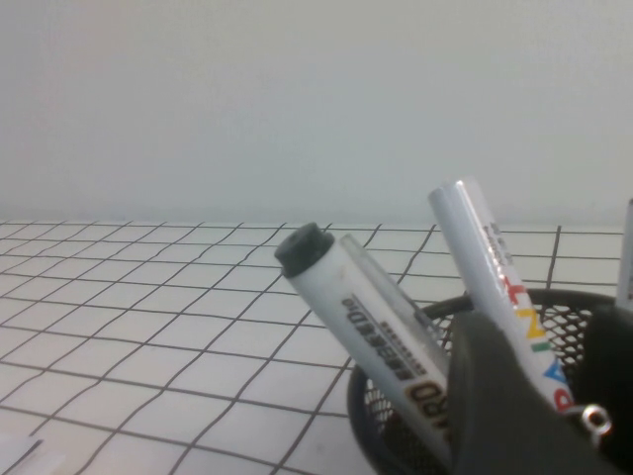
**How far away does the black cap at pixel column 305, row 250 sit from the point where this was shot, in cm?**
14.0 cm.

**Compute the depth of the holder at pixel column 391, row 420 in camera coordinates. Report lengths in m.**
0.159 m.

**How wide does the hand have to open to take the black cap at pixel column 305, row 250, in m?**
0.013 m.

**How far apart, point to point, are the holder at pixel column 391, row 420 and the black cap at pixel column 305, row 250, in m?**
0.054 m.

